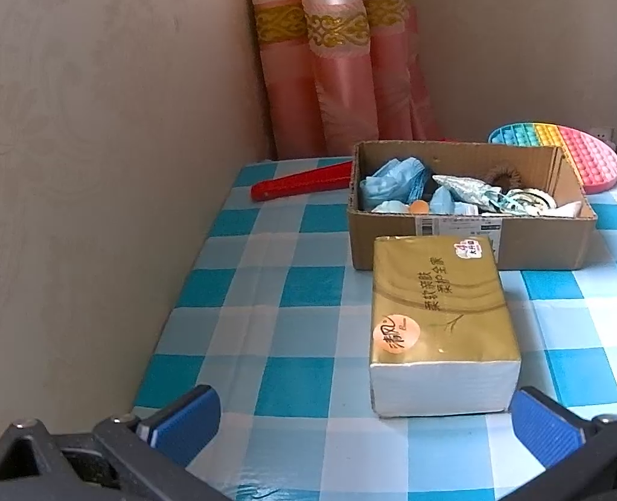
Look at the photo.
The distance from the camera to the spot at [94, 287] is thirty-one centimetres.
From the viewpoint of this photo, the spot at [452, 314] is twenty-eight centimetres away.
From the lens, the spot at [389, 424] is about twenty-nine centimetres away.
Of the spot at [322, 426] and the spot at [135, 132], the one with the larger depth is the spot at [135, 132].
